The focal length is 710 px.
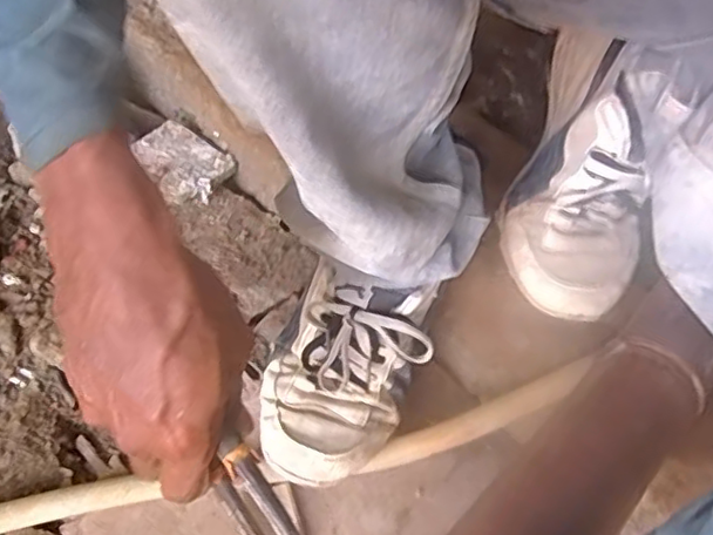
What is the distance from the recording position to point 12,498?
45.5cm

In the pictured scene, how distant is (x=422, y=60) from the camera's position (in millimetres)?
264

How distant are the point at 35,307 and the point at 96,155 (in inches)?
11.22

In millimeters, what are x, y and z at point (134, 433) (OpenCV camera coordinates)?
(-101, 75, 307)

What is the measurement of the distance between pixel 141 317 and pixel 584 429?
250 mm

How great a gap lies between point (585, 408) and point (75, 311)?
28.1 cm

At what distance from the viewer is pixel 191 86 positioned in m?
0.630

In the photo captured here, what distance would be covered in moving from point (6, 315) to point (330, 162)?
355mm

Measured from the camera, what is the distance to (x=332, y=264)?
0.469 meters

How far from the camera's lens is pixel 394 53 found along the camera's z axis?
0.252 m

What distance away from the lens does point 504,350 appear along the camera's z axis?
1.720 feet

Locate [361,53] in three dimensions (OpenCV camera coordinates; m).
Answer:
(0.000, -0.074, 0.250)

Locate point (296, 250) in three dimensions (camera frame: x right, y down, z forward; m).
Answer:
(-0.055, -0.015, 0.612)

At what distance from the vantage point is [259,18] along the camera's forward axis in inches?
8.73

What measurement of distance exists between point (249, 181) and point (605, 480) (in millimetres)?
386

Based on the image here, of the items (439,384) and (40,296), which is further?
(439,384)

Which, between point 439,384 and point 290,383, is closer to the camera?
point 290,383

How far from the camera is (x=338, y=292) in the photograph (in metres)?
0.466

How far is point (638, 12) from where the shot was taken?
0.350m

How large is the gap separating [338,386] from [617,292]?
0.211 m
